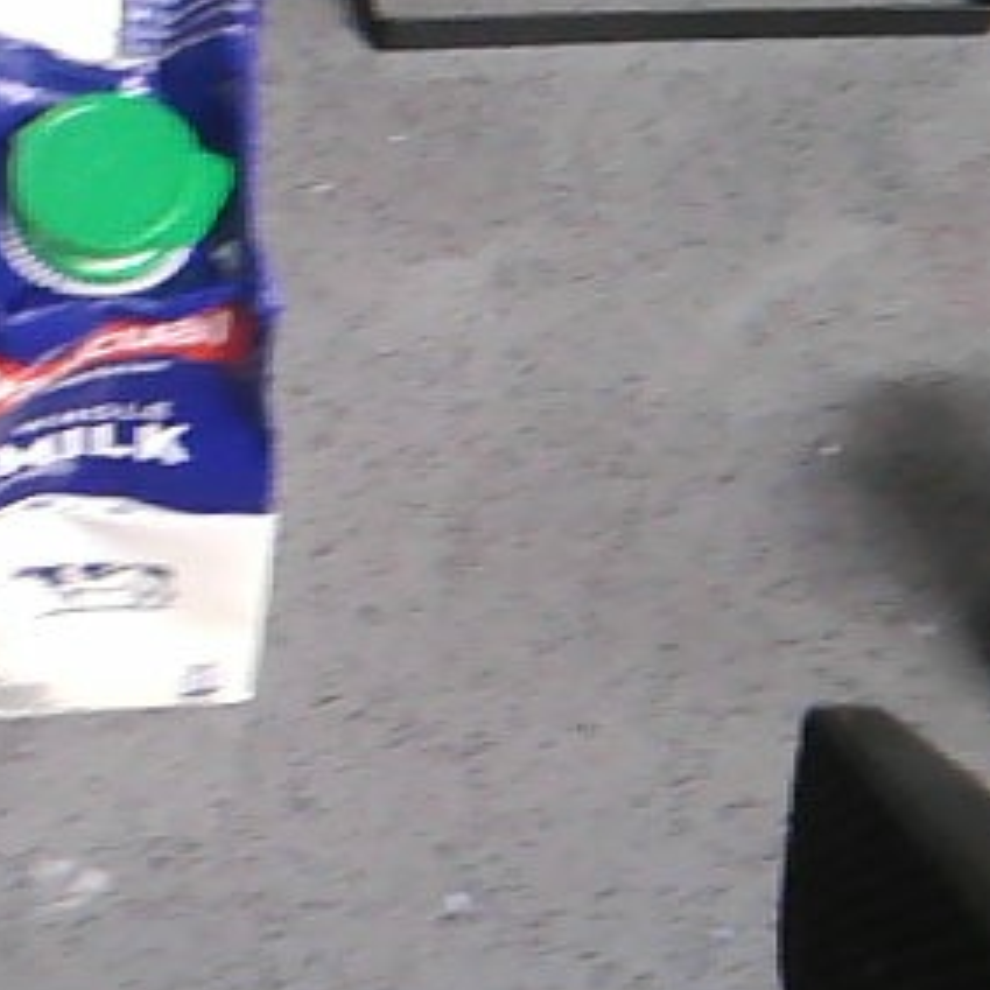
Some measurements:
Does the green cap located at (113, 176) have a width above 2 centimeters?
yes
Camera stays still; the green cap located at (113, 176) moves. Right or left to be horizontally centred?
right
